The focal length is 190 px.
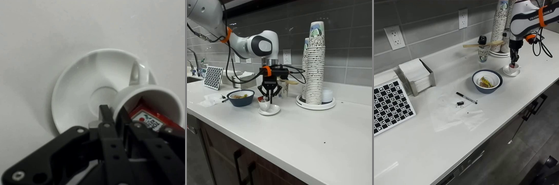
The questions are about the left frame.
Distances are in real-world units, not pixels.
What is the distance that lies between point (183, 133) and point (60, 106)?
4.78 inches

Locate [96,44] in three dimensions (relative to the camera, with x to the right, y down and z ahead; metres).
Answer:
(0.005, -0.053, 0.207)

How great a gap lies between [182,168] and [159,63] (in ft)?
0.523

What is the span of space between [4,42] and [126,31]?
0.130 metres

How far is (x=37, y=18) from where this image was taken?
192 millimetres

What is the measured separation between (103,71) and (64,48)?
5.0cm

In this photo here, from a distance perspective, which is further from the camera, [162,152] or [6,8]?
[6,8]

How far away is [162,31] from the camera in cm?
21.6

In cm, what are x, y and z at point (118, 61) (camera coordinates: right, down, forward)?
(2.9, -3.4, 21.2)

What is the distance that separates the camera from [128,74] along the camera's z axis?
0.216 meters

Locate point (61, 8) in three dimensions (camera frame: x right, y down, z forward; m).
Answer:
(-0.033, -0.087, 0.194)

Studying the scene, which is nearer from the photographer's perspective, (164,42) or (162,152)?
(162,152)

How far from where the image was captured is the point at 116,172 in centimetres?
7.8

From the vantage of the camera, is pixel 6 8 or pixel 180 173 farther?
pixel 6 8

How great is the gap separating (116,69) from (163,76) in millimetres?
57

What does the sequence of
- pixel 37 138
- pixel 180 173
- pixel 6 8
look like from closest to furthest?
pixel 180 173, pixel 6 8, pixel 37 138

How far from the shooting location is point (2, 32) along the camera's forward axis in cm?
18.9

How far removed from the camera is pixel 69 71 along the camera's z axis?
0.644 feet

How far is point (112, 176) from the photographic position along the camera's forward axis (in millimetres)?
75

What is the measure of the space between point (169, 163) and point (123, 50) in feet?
0.478

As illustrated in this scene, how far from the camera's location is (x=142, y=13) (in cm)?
20.9

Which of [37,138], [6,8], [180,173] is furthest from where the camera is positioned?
[37,138]

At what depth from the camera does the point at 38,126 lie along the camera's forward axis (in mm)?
212
